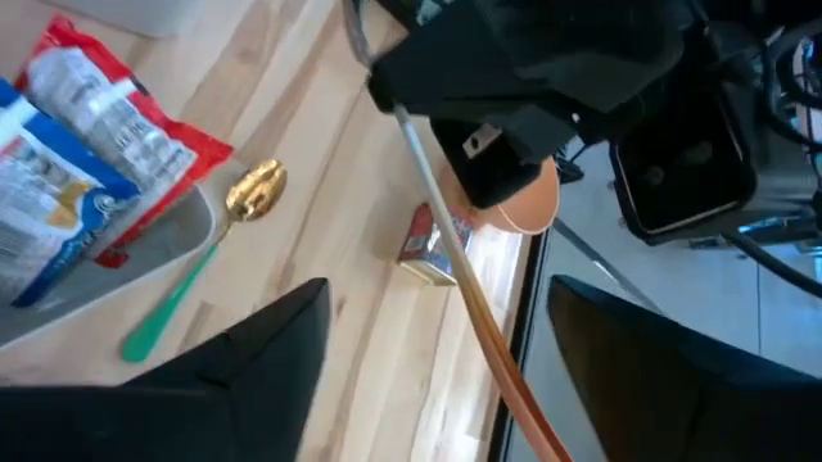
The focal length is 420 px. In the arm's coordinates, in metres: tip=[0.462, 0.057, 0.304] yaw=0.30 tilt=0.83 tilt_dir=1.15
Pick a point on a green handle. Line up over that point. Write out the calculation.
Green handle: at (172, 309)
Where the gripper would land: (206, 317)
Offset right in the image ≈ -0.027 m
Offset up in the image ≈ 0.005 m
Image right, in the arm's axes = (cos(yaw), sin(yaw)) = (cos(0.30), sin(0.30)) = (0.955, 0.296)
Image up, in the arm's axes = (-sin(yaw), cos(yaw)) = (-0.296, 0.955)
Move = offset right · image right + offset up · image up = -0.027 · (0.955, 0.296) + 0.005 · (-0.296, 0.955) = (-0.027, -0.003) m
Goal = tip + move = (0.462, 0.057) + (-0.027, -0.003) = (0.435, 0.054) m
Distance to move = √((-0.027)² + (-0.003)²) = 0.027 m
Lined up before moving (within 0.02 m)? 0.027 ≥ 0.02, so no
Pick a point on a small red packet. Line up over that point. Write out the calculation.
Small red packet: at (430, 248)
Where the gripper would land: (206, 317)
Offset right in the image ≈ 0.215 m
Offset up in the image ≈ 0.077 m
Image right, in the arm's axes = (cos(yaw), sin(yaw)) = (cos(0.30), sin(0.30)) = (0.955, 0.296)
Image up, in the arm's axes = (-sin(yaw), cos(yaw)) = (-0.296, 0.955)
Move = offset right · image right + offset up · image up = 0.215 · (0.955, 0.296) + 0.077 · (-0.296, 0.955) = (0.183, 0.137) m
Goal = tip + move = (0.462, 0.057) + (0.183, 0.137) = (0.645, 0.194) m
Distance to move = √(0.183² + 0.137²) = 0.229 m
Lined up before moving (within 0.02 m)? 0.229 ≥ 0.02, so no
